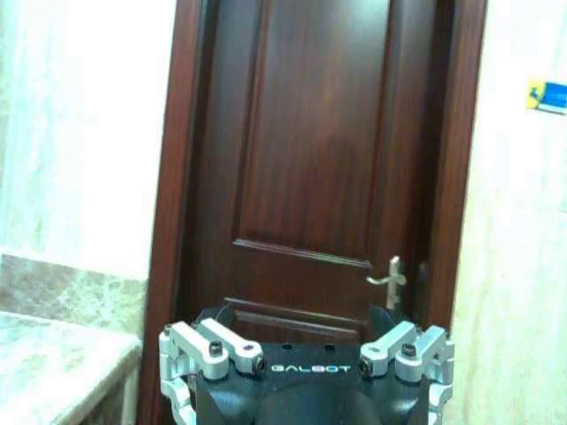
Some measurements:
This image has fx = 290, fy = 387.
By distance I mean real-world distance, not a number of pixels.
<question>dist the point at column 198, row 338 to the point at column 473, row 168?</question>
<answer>They're about 88 centimeters apart.</answer>
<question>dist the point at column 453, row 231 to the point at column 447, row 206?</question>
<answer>They're about 5 centimeters apart.</answer>
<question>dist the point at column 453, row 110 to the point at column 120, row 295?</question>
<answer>They're about 96 centimeters apart.</answer>
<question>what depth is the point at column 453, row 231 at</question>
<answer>Close to 77 centimeters.</answer>
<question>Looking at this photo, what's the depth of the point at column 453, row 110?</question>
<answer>I'd estimate 78 centimeters.</answer>
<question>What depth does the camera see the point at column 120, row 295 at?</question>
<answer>Estimated at 73 centimeters.</answer>
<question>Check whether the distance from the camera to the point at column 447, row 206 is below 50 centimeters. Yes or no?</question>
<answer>No.</answer>
